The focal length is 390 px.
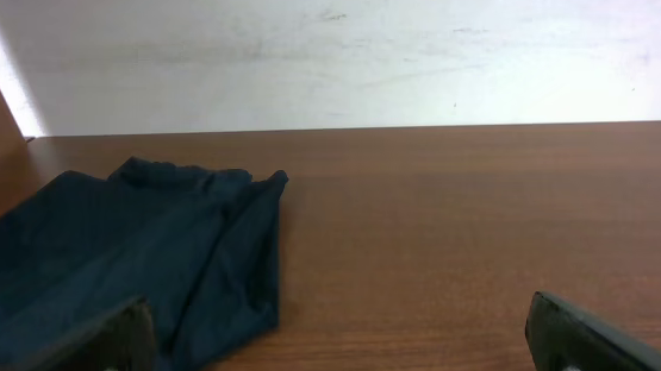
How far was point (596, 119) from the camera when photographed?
1.941 ft

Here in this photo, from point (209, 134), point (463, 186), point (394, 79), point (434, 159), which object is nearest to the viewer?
point (463, 186)

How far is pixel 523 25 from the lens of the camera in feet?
1.733

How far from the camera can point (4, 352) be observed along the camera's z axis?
25.8 cm

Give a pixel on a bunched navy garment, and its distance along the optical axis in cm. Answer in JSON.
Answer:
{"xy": [117, 255], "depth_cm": 30.5}

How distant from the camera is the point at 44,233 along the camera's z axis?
0.377 metres

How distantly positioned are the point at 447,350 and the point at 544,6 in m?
0.486

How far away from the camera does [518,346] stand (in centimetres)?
27.2

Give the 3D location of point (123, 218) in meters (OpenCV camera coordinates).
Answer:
(-0.202, 0.032, 0.383)

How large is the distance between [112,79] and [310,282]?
482 millimetres

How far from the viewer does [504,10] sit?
52.0cm

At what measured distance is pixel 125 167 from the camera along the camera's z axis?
0.481m

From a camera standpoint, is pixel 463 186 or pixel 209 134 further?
pixel 209 134

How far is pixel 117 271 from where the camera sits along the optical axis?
29.0 centimetres

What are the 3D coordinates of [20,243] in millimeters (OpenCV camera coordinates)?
(-290, 54, 370)

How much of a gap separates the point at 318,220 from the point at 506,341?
8.38 inches

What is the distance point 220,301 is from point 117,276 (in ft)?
0.255

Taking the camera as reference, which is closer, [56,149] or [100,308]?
[100,308]
